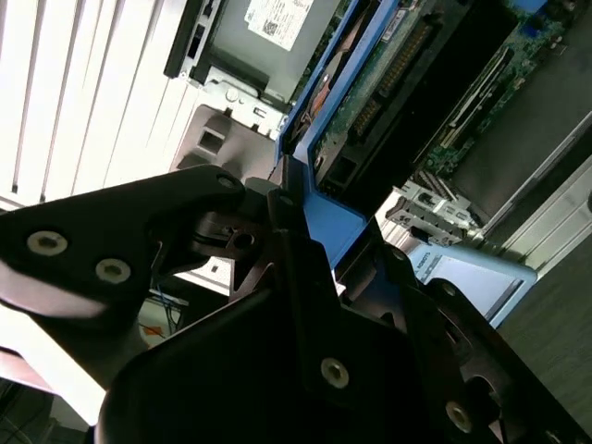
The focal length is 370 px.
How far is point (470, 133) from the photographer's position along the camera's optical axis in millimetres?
469

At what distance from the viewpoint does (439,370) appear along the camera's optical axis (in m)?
0.078

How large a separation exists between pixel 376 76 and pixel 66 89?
1.583 ft

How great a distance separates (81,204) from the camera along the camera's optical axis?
0.077 m

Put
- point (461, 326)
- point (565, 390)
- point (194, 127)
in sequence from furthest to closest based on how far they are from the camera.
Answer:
point (565, 390)
point (194, 127)
point (461, 326)

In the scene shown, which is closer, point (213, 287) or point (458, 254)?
point (458, 254)

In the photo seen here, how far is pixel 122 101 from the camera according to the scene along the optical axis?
1.547ft

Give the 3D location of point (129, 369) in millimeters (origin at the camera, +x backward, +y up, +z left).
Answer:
(-58, -24, 26)

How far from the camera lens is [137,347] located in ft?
0.226

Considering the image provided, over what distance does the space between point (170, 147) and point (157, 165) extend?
1.35 inches

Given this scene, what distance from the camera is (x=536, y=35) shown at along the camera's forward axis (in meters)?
0.410

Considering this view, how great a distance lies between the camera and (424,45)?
112 mm

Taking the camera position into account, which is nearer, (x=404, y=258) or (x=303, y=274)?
(x=303, y=274)

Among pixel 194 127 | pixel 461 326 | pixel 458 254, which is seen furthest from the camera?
pixel 458 254

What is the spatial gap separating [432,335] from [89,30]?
50.8 centimetres

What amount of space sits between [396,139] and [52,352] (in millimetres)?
110

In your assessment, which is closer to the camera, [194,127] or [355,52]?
[355,52]

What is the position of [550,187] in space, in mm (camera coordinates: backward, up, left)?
(-340, 30, -240)

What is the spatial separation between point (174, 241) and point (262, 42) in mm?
246

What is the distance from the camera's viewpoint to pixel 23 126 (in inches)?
19.30

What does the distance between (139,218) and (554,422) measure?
10.7cm

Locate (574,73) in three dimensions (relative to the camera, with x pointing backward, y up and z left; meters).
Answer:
(-0.359, 0.145, -0.278)

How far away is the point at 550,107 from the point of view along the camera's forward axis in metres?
0.365
